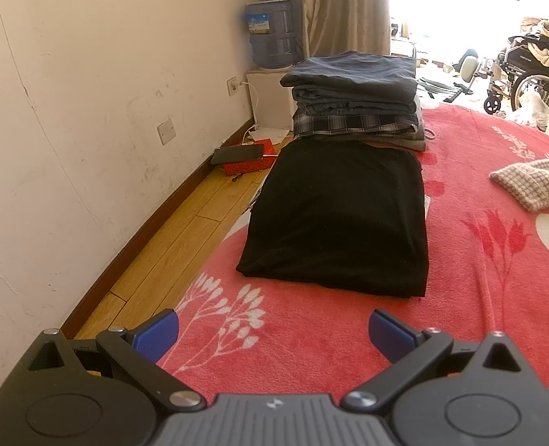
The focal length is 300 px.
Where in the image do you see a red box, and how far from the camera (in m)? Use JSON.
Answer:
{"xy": [250, 165], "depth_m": 1.340}

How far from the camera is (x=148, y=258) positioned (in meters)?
1.042

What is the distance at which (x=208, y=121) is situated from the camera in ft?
4.384

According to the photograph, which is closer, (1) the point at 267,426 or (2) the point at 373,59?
(1) the point at 267,426

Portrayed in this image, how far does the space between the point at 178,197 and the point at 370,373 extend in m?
1.139

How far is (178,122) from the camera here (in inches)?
45.60

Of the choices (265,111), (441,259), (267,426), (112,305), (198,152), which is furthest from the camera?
(265,111)

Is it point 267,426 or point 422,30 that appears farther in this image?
point 422,30

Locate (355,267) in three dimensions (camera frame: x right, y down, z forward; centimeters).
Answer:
(9.1, 5.0, 32.2)

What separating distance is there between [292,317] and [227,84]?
1.381 metres

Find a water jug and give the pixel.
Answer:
[271, 35]

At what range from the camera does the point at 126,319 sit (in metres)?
0.856

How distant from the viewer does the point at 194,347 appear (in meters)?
0.293

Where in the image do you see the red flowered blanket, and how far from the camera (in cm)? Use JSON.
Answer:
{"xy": [311, 329], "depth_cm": 29.2}

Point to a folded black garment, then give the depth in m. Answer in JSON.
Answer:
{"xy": [337, 217], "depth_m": 0.347}

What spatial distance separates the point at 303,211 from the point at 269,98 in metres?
1.344

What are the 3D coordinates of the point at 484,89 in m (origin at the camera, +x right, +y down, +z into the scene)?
(1.731, -1.138, 1.807)

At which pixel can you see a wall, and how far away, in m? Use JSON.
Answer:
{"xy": [71, 129], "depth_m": 0.712}

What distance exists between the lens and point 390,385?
0.200 feet

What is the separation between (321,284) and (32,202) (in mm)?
812

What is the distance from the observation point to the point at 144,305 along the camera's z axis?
0.893 meters

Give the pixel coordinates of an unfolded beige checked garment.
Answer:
[543,181]

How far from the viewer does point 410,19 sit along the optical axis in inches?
65.15
